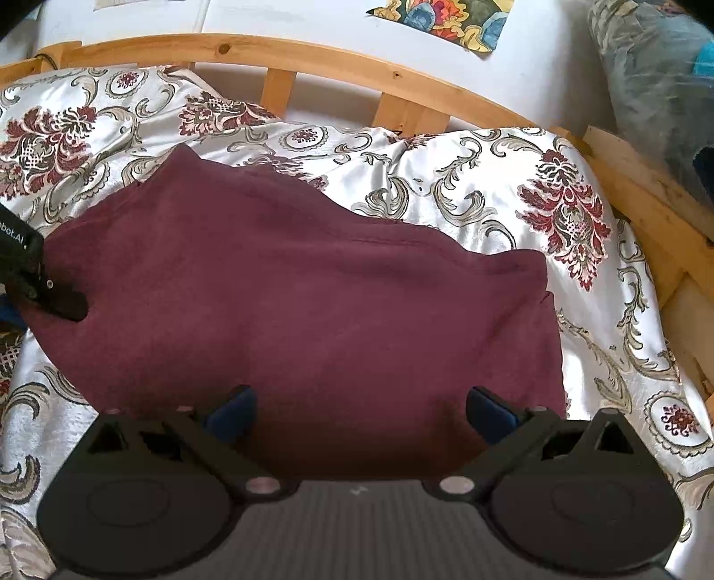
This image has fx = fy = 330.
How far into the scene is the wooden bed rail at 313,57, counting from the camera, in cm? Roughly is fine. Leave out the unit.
40

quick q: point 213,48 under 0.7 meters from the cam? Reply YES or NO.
YES

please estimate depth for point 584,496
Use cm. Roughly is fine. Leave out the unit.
4

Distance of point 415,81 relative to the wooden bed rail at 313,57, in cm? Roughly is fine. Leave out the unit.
17

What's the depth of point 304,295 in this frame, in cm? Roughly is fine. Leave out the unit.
23

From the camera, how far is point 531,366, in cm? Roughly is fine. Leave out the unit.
20

